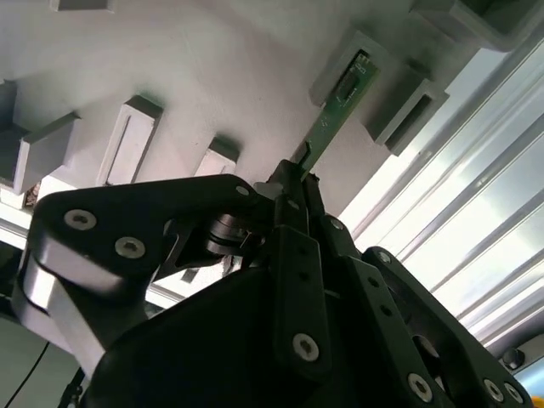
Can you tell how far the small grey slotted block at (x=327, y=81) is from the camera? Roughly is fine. It's about 15 cm away.
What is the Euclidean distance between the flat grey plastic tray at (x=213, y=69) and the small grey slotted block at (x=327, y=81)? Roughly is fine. 6 cm
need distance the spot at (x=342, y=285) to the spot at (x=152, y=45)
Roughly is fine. Roughly 14 cm in a straight line.
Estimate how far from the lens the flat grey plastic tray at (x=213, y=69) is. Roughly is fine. Around 17 cm.
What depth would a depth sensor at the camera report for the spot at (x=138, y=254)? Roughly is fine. Roughly 7 cm from the viewpoint.
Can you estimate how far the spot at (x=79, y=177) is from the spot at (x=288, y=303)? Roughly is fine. Around 18 cm.
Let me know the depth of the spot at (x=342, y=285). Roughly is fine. 10 cm or so.
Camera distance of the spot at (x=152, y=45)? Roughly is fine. Somewhere near 16 cm.
